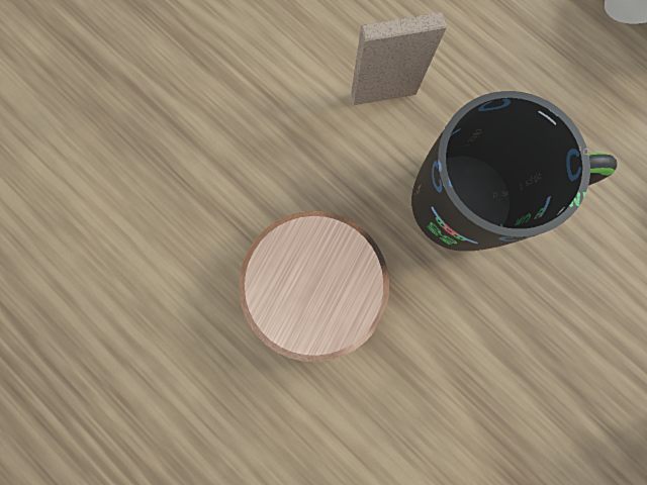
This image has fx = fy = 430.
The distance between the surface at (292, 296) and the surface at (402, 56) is 14.9 cm.
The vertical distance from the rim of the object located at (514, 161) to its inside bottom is 7.2 cm.
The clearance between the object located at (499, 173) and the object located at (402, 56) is 4.4 cm.
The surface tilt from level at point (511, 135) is 88 deg.
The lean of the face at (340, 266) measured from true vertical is 90 deg.
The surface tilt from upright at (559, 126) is 1 deg.
